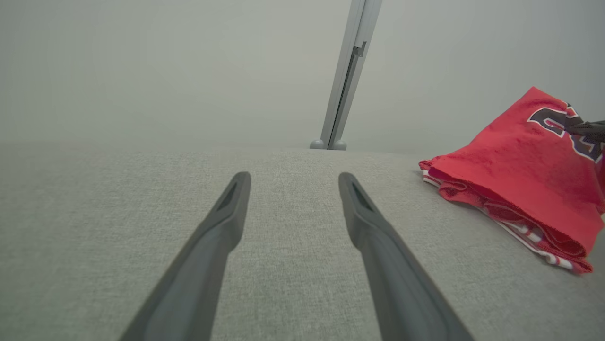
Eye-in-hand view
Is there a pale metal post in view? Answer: Yes
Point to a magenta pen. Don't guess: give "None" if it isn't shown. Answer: None
